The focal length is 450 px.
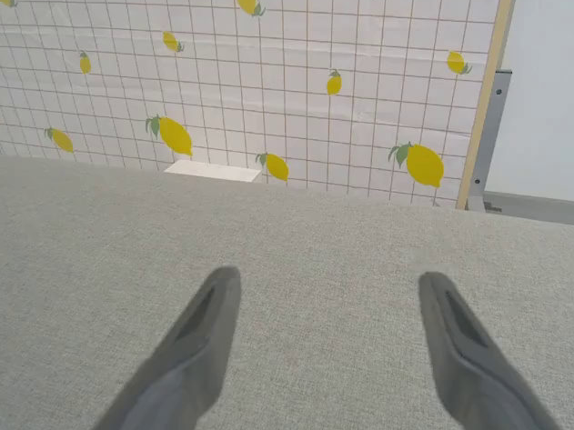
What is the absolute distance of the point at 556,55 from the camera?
0.924m

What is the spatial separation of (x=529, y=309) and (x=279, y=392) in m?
0.196

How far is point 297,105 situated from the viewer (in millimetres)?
971

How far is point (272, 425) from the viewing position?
24.7 cm

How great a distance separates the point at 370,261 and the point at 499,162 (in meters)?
0.837

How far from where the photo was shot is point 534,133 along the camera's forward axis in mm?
1008

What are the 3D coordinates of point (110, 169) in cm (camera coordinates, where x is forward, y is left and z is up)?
(56.7, 21.3, 5.5)

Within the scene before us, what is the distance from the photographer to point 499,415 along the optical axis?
0.068 metres

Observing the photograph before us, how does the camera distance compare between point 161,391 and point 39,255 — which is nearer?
point 161,391

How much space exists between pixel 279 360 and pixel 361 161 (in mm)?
751

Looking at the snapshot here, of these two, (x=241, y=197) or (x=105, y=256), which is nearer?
(x=105, y=256)

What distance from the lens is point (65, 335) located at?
1.016 ft

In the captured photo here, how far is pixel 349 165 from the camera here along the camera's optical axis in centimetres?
99.9

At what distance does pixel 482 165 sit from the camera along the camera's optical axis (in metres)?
1.054

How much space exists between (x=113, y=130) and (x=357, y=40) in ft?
2.100

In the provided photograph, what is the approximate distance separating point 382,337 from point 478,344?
8.86 inches

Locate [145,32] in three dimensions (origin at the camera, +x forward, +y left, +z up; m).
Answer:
(0.996, 0.298, 0.389)

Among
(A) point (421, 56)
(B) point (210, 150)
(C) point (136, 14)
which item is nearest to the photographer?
(A) point (421, 56)

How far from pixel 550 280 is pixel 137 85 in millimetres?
970

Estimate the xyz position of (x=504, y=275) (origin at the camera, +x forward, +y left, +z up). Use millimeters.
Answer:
(358, -180, -49)

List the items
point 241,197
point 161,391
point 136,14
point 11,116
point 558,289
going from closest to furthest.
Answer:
point 161,391 < point 558,289 < point 241,197 < point 136,14 < point 11,116

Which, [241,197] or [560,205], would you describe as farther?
[560,205]

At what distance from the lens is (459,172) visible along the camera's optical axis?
0.926 metres
